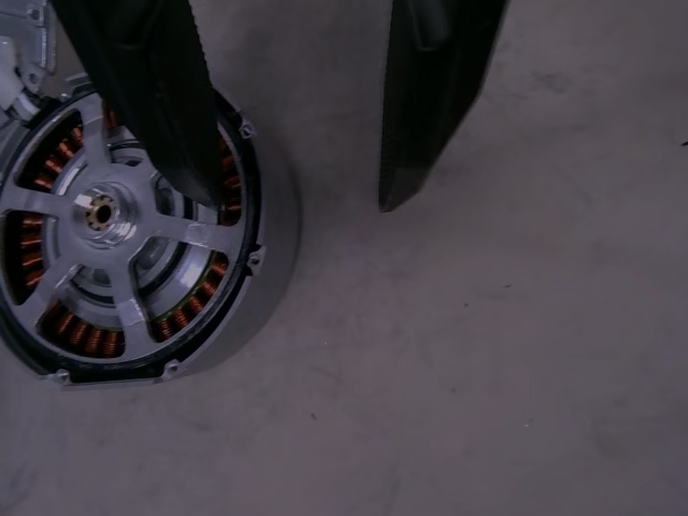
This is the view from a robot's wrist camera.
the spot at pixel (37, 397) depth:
12.9 centimeters
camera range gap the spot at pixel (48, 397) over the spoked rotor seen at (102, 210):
2.5 centimeters
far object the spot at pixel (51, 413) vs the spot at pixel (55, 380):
the spot at pixel (51, 413)
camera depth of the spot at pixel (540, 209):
9.9 centimeters
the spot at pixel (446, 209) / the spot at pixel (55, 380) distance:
10.4 centimeters
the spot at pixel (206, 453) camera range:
11.4 centimeters
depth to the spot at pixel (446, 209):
10.5 centimeters
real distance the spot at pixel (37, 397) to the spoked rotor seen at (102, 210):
7.0 centimeters
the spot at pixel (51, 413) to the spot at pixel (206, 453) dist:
5.4 centimeters
